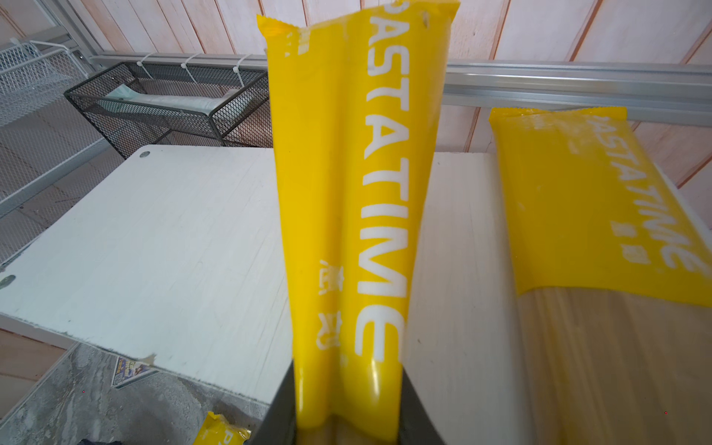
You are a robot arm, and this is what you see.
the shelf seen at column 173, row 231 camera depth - 21.3 cm.
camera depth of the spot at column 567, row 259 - 12.0 cm.
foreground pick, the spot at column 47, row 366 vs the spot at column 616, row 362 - The spot at column 616, row 362.
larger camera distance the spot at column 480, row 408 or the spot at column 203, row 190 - The spot at column 203, row 190.
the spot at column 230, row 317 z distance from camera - 15.6 cm.
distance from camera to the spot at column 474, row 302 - 13.9 cm.
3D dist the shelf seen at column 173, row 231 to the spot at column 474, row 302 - 23.1 cm.
